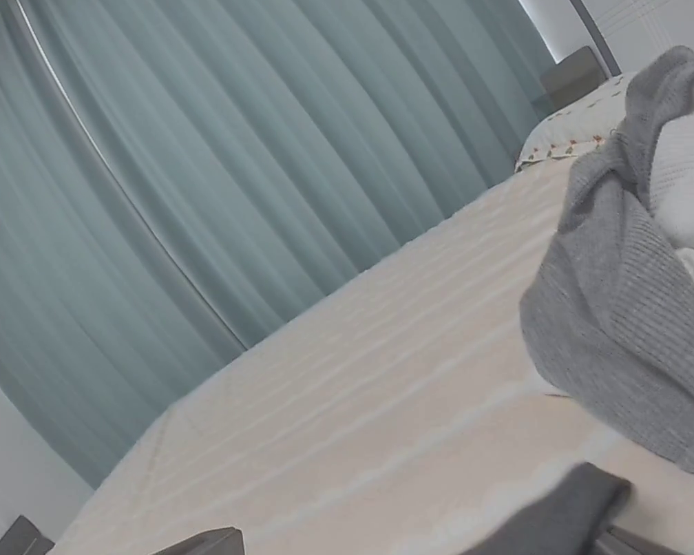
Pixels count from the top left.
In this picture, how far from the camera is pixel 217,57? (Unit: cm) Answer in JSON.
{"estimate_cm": 130.0}
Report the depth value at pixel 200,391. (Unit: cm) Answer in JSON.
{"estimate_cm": 111.6}
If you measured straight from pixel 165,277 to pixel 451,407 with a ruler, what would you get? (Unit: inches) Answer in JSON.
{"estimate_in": 60.4}
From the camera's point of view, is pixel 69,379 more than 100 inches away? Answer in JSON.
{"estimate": false}
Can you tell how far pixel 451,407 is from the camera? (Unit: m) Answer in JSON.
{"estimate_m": 0.234}
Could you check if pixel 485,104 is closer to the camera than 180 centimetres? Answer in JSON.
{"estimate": true}
